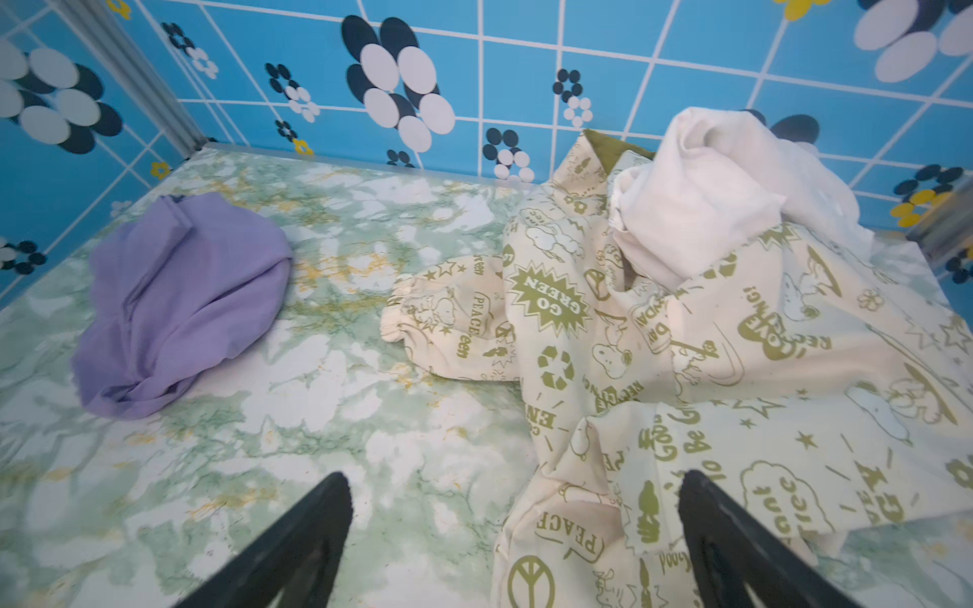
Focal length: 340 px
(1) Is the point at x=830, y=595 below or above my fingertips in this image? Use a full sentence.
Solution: The point at x=830, y=595 appears below the fingertips in the image.
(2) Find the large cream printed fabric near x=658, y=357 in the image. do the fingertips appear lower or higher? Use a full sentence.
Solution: The fingertips are lower in the image.
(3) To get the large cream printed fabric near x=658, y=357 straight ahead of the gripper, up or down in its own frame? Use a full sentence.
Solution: In the gripper's frame, the vertical direction toward the large cream printed fabric near x=658, y=357 is down.
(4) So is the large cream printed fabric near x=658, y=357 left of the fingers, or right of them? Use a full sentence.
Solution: With the gripper as reference, the large cream printed fabric near x=658, y=357 sits to the right.
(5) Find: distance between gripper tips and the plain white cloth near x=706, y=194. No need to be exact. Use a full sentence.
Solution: The distance from the fingertips to the plain white cloth near x=706, y=194 is 26 cm.
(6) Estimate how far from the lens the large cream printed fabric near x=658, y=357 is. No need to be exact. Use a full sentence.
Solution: From where the picture was taken, the large cream printed fabric near x=658, y=357 is about 25 cm away.
